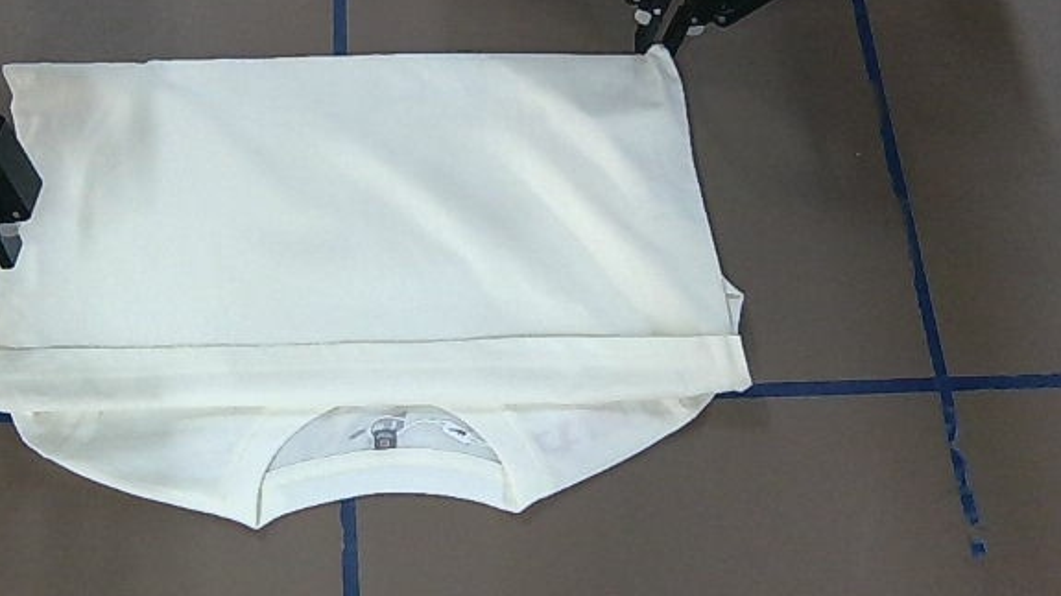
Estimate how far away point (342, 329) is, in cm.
84.7
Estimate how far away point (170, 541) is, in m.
0.790
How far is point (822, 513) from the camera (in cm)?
81.7
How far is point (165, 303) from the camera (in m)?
0.849
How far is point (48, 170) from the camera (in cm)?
86.7
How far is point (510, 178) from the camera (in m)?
0.893
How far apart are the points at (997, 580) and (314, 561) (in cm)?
43.2
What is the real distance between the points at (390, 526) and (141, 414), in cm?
17.5
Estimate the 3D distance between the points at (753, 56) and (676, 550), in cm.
38.1
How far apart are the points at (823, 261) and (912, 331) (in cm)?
7.6
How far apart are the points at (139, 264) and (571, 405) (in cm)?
30.1
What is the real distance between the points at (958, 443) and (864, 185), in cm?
19.3
